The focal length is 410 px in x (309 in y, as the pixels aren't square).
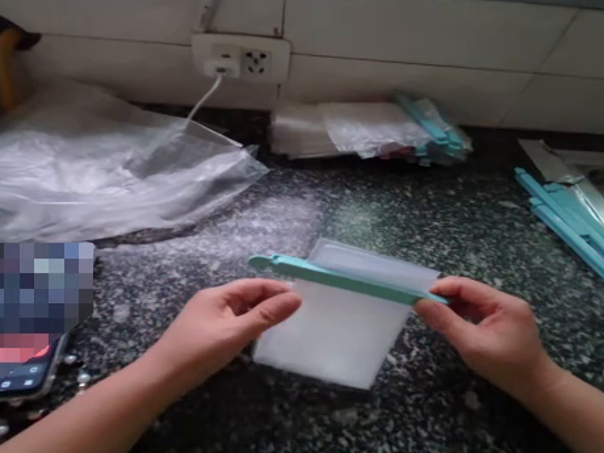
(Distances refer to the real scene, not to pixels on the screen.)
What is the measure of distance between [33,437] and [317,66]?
570mm

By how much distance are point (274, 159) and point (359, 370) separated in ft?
1.128

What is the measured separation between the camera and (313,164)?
0.516 meters

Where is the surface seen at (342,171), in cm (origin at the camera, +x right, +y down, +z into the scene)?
(5.0, -9.1, 51.4)

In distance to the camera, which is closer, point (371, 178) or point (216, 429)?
point (216, 429)

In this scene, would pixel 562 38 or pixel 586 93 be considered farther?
pixel 586 93

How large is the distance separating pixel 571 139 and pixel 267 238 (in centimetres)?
51.2

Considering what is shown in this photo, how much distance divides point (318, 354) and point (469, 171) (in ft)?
1.263

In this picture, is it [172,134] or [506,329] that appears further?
[172,134]

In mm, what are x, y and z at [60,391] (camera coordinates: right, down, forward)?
(-174, 158, 296)

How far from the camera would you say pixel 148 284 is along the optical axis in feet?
1.203

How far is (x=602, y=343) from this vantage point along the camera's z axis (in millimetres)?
360

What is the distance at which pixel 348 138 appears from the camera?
0.482 m

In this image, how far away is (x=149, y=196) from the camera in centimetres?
42.8

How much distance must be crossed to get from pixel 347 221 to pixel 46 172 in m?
0.329

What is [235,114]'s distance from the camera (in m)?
0.596

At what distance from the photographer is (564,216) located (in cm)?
47.1

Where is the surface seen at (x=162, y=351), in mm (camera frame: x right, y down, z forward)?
(-84, 101, 248)

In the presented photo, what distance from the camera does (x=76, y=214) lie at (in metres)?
0.389

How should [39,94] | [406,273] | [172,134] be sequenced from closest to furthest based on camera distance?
[406,273]
[172,134]
[39,94]

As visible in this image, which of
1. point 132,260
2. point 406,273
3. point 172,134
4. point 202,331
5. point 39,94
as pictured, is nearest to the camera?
point 202,331

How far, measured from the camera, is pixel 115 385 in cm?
24.0

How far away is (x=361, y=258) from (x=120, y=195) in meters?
0.292
